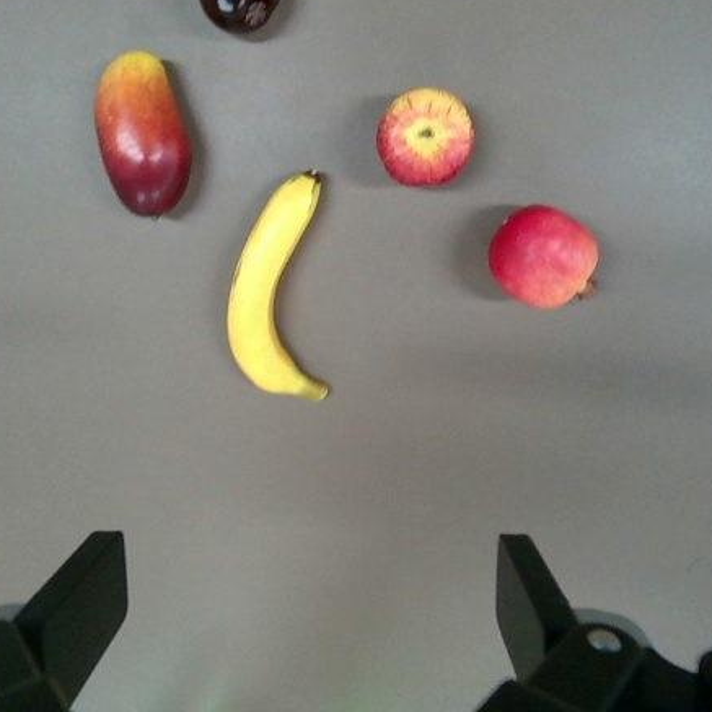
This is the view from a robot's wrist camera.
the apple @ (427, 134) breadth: 67 mm
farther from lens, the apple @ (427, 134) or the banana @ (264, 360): the banana
